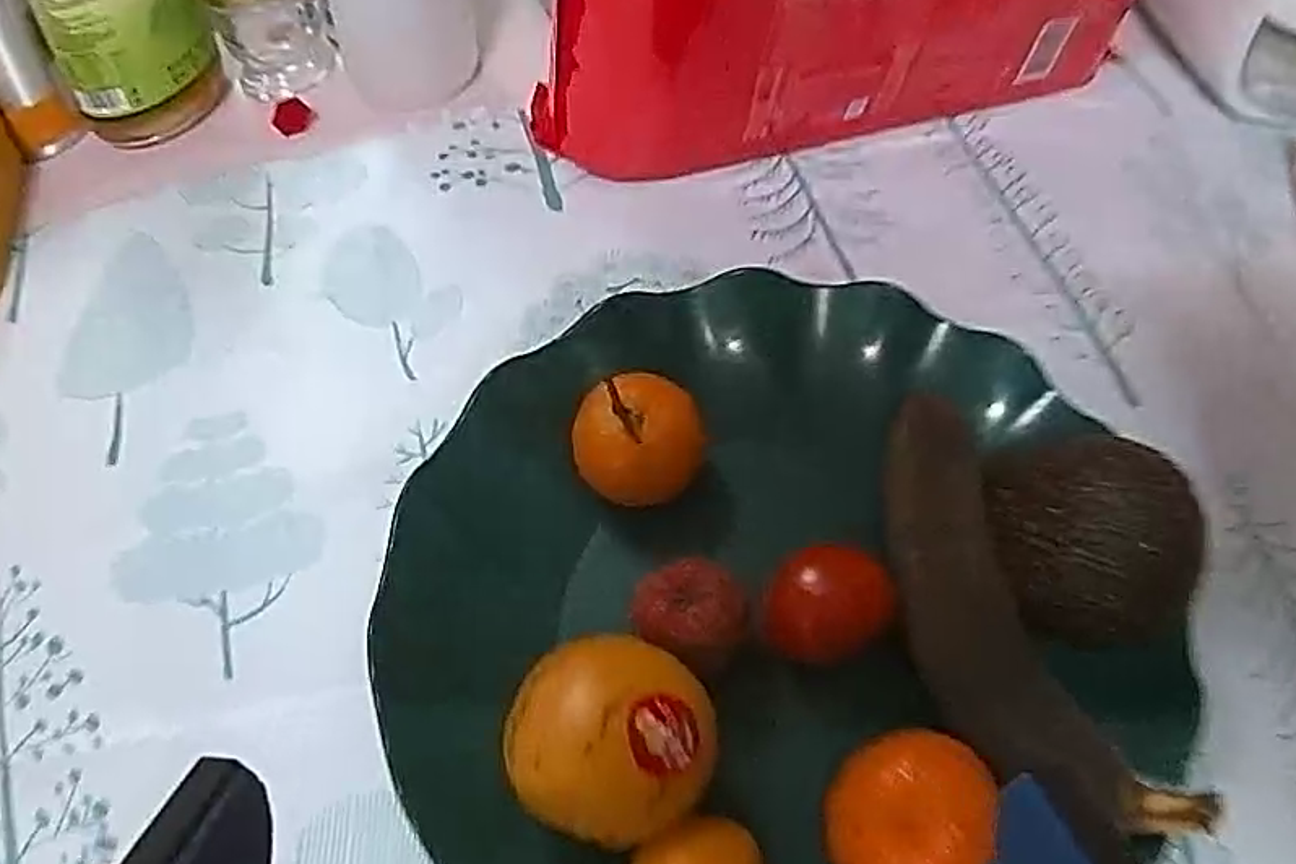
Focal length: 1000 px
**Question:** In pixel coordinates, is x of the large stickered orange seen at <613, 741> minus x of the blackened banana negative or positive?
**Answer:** negative

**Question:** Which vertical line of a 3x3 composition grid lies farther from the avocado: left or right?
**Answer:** left

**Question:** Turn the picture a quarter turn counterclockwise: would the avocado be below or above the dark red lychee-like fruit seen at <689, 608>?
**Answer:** above

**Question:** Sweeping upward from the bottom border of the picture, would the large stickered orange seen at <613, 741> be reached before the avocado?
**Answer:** yes

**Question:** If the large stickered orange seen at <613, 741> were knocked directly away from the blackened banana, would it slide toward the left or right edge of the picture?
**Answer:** left

